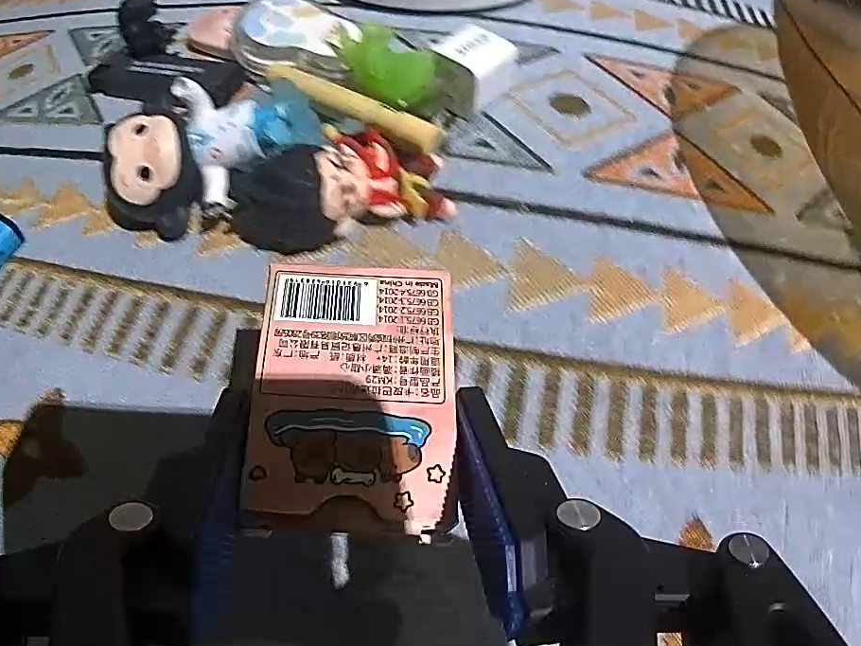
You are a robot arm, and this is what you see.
spatial distance the pink carton at pixel (351, 410) to the tissue box at pixel (478, 63): 6 inches
